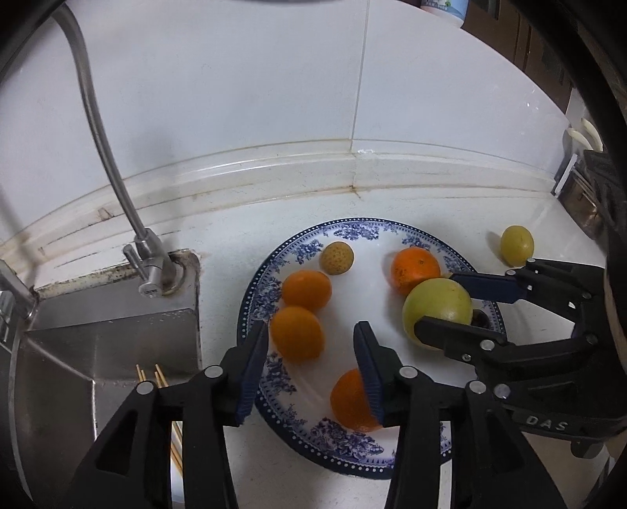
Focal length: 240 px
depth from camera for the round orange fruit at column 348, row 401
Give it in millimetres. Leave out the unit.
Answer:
111
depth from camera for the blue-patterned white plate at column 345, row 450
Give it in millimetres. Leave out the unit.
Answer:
108
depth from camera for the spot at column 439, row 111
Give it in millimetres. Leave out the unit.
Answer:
230
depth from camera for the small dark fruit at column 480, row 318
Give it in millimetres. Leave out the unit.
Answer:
149
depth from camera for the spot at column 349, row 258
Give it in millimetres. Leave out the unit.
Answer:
193
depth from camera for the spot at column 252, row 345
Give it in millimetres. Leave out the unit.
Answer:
100
